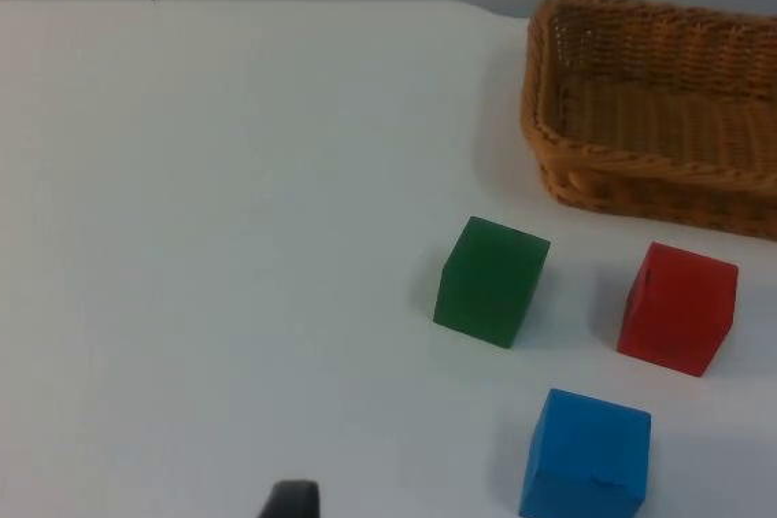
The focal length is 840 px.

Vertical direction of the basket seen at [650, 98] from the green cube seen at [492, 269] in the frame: up
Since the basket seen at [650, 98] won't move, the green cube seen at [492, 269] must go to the right in the image to meet it.
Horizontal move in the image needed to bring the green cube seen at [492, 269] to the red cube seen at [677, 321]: right.
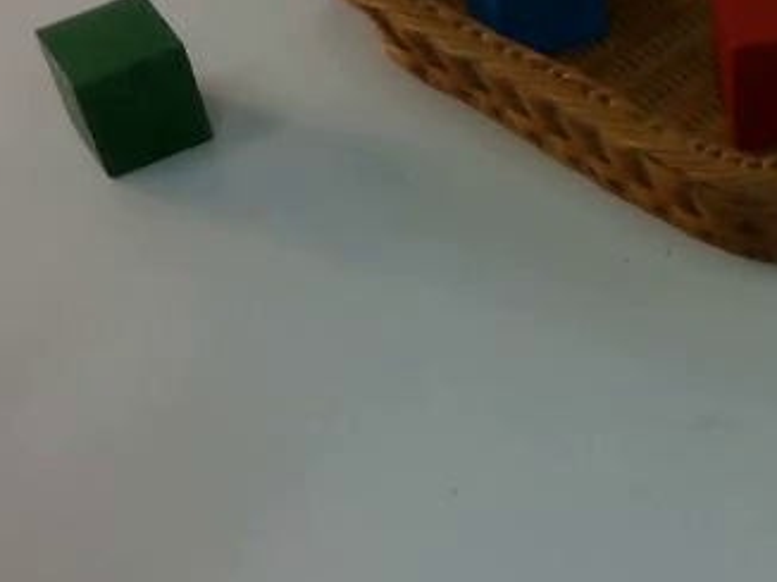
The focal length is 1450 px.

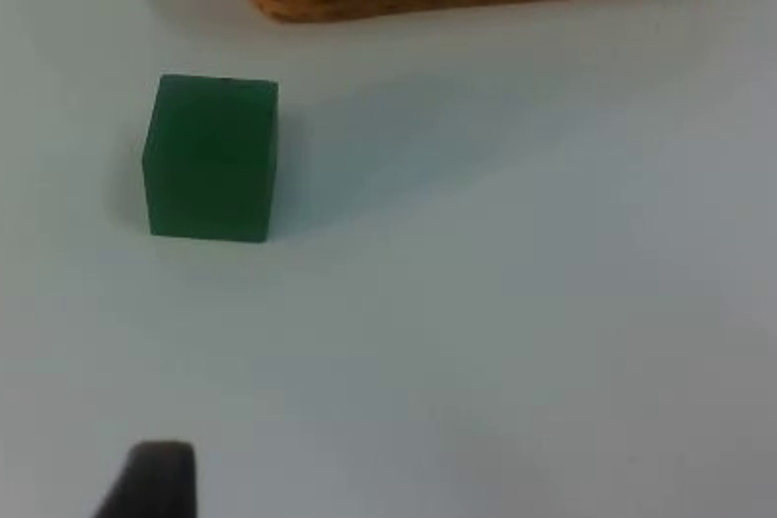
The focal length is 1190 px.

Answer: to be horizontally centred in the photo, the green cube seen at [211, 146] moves right.
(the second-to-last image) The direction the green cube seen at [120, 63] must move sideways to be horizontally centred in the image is right.
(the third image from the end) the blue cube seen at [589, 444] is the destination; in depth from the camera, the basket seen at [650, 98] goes closer
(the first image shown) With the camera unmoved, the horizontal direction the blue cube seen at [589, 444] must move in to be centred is left.
